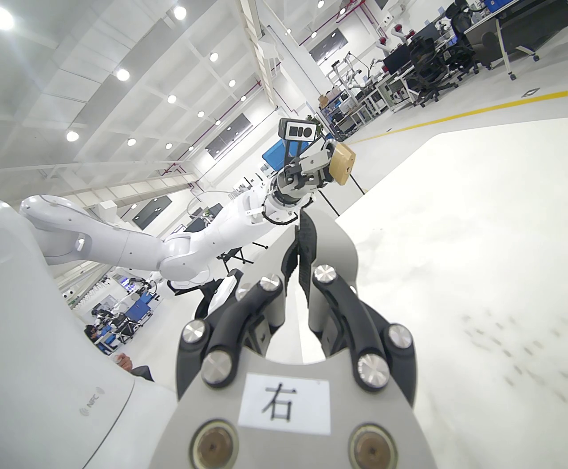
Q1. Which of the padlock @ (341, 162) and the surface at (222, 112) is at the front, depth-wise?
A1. padlock @ (341, 162)

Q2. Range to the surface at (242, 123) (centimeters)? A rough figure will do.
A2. 578

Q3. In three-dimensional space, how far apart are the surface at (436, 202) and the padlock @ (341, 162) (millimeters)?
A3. 246

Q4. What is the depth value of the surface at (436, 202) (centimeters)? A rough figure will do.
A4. 40

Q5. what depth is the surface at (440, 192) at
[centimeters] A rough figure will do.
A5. 41

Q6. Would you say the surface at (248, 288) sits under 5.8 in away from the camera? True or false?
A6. True

